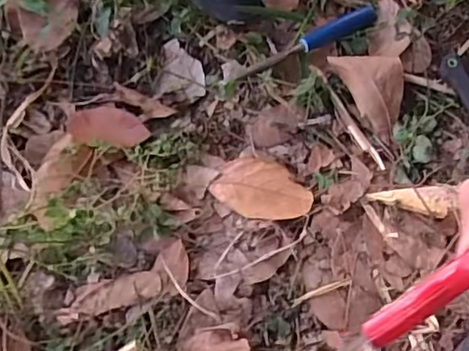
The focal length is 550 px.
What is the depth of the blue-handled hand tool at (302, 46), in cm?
70.2
